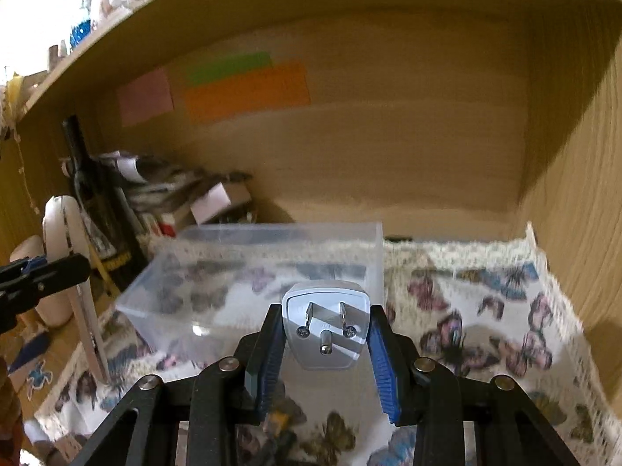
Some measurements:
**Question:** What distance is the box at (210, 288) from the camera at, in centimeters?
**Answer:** 34.1 cm

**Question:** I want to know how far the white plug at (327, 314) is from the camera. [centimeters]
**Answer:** 10.8 cm

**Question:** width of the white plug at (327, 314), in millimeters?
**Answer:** 35 mm

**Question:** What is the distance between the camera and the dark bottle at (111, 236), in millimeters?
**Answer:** 310 mm

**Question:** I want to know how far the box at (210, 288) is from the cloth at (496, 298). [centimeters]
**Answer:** 36.3 cm

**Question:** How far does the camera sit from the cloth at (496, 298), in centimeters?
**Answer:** 27.1 cm

